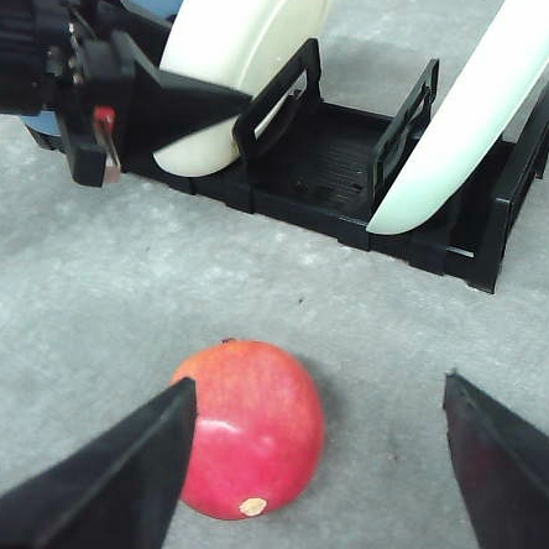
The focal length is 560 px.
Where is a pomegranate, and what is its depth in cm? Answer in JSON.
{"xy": [260, 425], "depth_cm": 23.9}
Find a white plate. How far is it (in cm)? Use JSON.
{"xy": [528, 27], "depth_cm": 21.3}
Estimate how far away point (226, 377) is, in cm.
24.9
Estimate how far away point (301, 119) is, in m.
0.436
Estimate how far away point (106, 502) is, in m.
0.082
